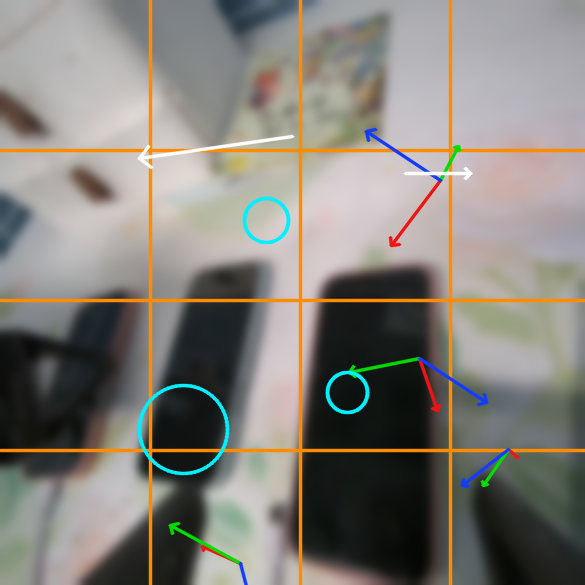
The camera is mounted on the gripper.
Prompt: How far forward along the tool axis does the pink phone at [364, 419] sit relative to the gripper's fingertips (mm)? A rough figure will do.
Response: 68

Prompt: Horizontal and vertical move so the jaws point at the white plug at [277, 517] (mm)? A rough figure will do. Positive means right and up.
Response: [-29, -88]

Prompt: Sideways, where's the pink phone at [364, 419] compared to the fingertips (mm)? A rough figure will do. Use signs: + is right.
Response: 17

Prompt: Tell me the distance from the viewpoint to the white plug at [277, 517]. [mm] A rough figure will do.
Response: 178

